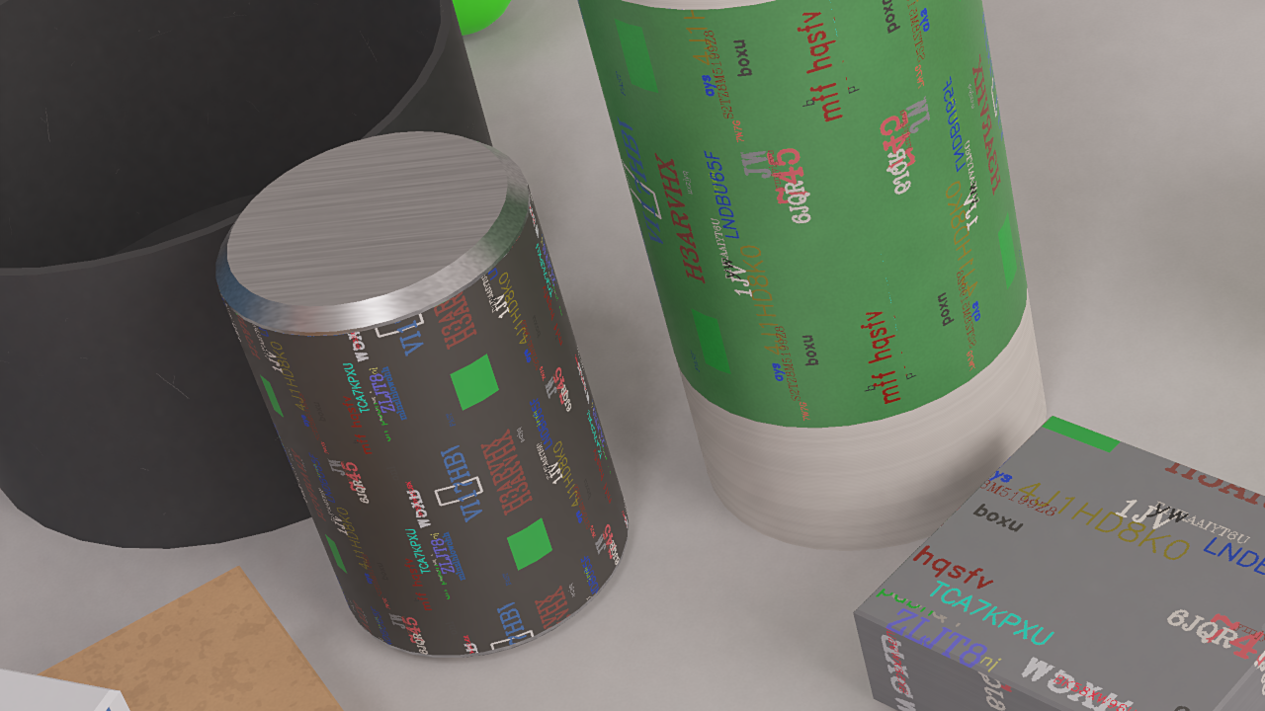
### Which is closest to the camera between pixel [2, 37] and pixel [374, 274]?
pixel [374, 274]

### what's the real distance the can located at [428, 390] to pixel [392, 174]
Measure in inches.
approximately 2.2 in

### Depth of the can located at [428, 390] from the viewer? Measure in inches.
approximately 21.6 in

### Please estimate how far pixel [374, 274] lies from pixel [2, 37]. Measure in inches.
approximately 9.2 in

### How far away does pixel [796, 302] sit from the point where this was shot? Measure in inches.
approximately 21.9 in

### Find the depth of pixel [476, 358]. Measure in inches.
approximately 21.7 in

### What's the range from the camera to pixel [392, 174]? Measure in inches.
approximately 22.6 in

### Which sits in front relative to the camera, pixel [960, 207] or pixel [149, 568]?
pixel [960, 207]

